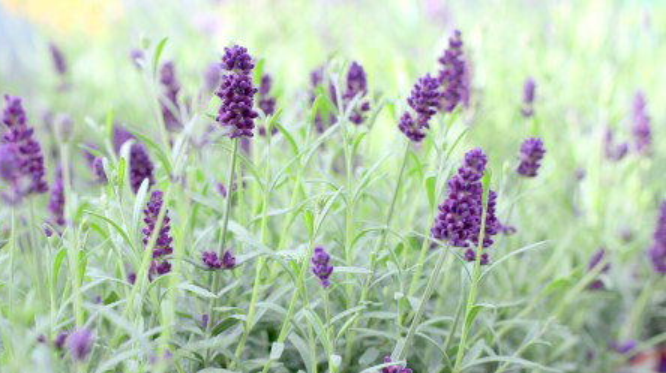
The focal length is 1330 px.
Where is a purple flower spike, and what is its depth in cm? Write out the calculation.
Location: (467, 208)
Edges: (467, 259), (470, 150)
Apparent size = √((470 − 467)² + (259 − 150)²) = 109 px
Real size ≈ 4.3 cm
Depth = focal length × real size ÷ apparent size = 1330 × 4.3 ÷ 109 = 52.5 cm
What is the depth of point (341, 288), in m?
0.609
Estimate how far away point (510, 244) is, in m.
0.703
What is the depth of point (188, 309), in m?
0.586
